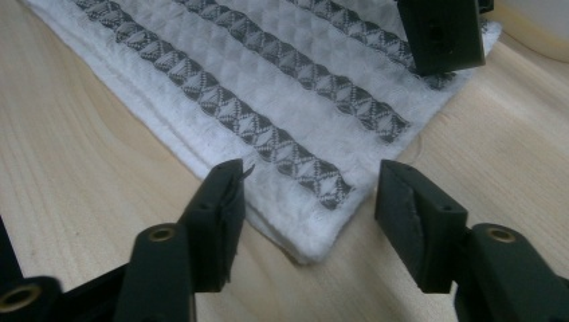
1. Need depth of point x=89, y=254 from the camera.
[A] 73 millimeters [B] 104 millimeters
[B] 104 millimeters
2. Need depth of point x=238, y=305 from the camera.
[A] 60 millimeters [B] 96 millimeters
[B] 96 millimeters
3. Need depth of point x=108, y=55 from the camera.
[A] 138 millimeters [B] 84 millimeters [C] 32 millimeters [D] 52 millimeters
[A] 138 millimeters
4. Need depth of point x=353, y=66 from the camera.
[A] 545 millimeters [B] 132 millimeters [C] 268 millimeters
[B] 132 millimeters
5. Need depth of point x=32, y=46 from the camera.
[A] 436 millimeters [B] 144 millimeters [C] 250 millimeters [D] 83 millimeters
[B] 144 millimeters
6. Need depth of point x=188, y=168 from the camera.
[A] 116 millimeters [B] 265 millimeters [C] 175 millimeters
[A] 116 millimeters
